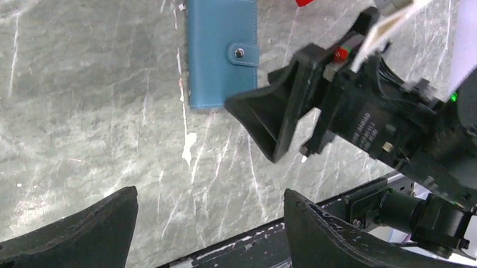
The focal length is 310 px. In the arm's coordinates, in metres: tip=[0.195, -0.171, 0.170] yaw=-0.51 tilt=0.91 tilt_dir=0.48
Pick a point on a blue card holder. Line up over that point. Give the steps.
Blue card holder: pixel (222, 13)
Going straight down, the gripper lands at: (114, 152)
Error right in the picture ≈ 0.100 m
Error up in the picture ≈ 0.129 m
Picture right, in the arm's axes = (cos(yaw), sin(yaw)) = (cos(-0.51), sin(-0.51)) = (0.873, -0.488)
Picture up, in the arm's axes = (-sin(yaw), cos(yaw)) = (0.488, 0.873)
Move = error right × picture right + error up × picture up = 0.100 × (0.873, -0.488) + 0.129 × (0.488, 0.873) = (0.150, 0.064) m
New position = tip + move = (0.195, -0.171) + (0.150, 0.064) = (0.345, -0.107) m
Length of the move = √(0.150² + 0.064²) = 0.163 m
Already lined up (within 0.02 m)? 0.163 ≥ 0.02, so no
